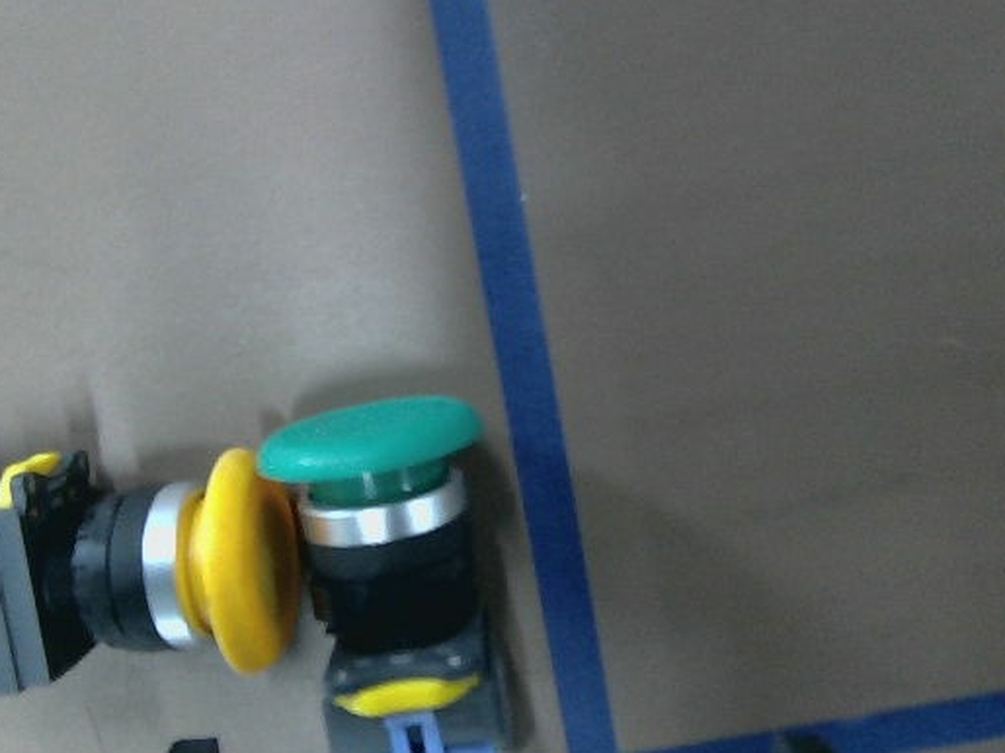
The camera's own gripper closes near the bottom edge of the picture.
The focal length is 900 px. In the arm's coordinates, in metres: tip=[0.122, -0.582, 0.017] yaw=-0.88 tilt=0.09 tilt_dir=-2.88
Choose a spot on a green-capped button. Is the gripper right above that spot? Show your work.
Green-capped button: at (387, 535)
Spot straight below the gripper: (500, 747)
Error right in the picture ≈ -0.019 m
Error up in the picture ≈ 0.041 m
Picture right, in the arm's axes = (cos(yaw), sin(yaw)) = (cos(-0.88), sin(-0.88)) = (0.637, -0.771)
Picture up, in the arm's axes = (-sin(yaw), cos(yaw)) = (0.771, 0.637)
Move = error right × picture right + error up × picture up = -0.019 × (0.637, -0.771) + 0.041 × (0.771, 0.637) = (0.020, 0.041) m
Target = tip + move = (0.122, -0.582) + (0.020, 0.041) = (0.142, -0.541) m
Distance to move = √(0.020² + 0.041²) = 0.046 m
Lined up (within 0.02 m)? 0.046 ≥ 0.02, so no
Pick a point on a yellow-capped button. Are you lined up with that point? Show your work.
Yellow-capped button: at (96, 576)
Spot straight below the gripper: (500, 747)
Error right in the picture ≈ -0.069 m
Error up in the picture ≈ 0.033 m
Picture right, in the arm's axes = (cos(yaw), sin(yaw)) = (cos(-0.88), sin(-0.88)) = (0.637, -0.771)
Picture up, in the arm's axes = (-sin(yaw), cos(yaw)) = (0.771, 0.637)
Move = error right × picture right + error up × picture up = -0.069 × (0.637, -0.771) + 0.033 × (0.771, 0.637) = (-0.019, 0.074) m
Target = tip + move = (0.122, -0.582) + (-0.019, 0.074) = (0.103, -0.508) m
Distance to move = √((-0.019)² + 0.074²) = 0.076 m
Lined up (within 0.02 m)? 0.076 ≥ 0.02, so no
